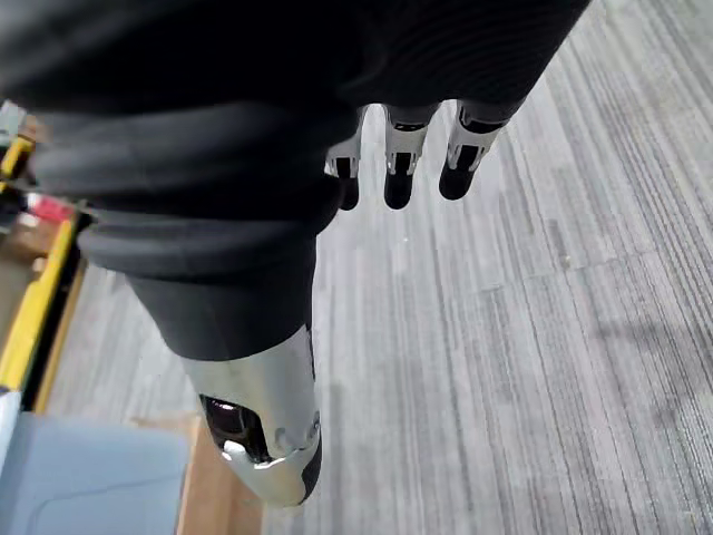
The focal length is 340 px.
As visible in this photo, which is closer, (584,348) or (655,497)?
(655,497)

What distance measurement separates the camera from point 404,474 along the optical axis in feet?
1.97

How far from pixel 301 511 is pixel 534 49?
0.85 meters

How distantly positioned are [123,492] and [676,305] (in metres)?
0.93

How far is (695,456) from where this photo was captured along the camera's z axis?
392mm

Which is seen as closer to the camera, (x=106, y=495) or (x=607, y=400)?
(x=607, y=400)

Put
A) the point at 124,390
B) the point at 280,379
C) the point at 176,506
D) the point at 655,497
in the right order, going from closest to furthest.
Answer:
the point at 280,379
the point at 655,497
the point at 176,506
the point at 124,390

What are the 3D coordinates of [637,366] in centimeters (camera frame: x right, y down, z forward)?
(38.9, 11.6, 45.2)

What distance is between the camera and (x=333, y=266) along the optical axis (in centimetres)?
86.6

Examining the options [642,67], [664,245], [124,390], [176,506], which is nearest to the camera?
[664,245]

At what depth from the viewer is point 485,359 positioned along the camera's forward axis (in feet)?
1.89

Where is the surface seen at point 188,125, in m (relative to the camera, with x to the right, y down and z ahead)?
(-0.020, -0.020, 0.043)

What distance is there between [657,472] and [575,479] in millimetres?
94

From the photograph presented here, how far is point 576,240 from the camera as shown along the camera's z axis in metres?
0.54

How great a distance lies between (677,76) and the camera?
1.694 feet

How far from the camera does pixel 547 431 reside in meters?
0.49

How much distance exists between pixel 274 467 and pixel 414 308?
630 millimetres

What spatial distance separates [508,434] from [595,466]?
0.363 ft

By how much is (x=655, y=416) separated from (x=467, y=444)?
0.25 metres

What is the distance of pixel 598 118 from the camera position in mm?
571

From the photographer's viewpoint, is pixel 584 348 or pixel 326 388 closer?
pixel 584 348

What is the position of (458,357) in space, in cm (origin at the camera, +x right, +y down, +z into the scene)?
(19.8, 13.8, 60.4)

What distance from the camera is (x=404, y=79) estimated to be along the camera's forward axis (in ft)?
0.20
